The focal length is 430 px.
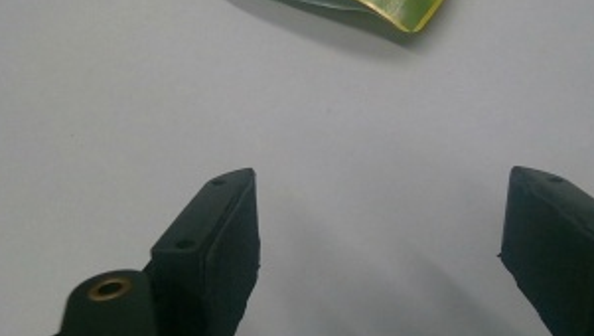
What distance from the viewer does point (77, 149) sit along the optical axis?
0.183m

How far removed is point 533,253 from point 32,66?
0.235m

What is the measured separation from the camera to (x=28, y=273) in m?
0.153

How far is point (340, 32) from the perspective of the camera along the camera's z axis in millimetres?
194

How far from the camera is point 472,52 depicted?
0.171 m

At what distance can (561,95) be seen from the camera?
0.490 feet

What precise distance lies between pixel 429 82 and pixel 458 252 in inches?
2.86

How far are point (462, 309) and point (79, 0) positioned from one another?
0.828 ft

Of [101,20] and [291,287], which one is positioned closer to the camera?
[291,287]

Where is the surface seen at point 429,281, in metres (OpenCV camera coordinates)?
(0.039, 0.033, 0.122)

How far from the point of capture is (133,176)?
0.169 meters

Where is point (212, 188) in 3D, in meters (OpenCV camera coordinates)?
(-0.017, 0.004, 0.091)

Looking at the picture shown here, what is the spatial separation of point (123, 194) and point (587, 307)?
0.149m

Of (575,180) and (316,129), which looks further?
(316,129)

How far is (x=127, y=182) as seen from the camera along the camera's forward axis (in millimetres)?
168

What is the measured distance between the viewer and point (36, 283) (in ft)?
0.492

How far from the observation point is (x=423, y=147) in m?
0.149

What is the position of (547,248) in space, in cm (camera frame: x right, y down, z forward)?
(4.8, 1.5, 7.7)

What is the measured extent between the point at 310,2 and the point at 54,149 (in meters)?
0.126

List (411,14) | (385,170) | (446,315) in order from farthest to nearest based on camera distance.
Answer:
(411,14), (385,170), (446,315)

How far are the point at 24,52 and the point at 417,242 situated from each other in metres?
0.217

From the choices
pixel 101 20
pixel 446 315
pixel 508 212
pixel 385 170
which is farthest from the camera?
pixel 101 20

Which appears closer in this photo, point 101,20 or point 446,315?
point 446,315
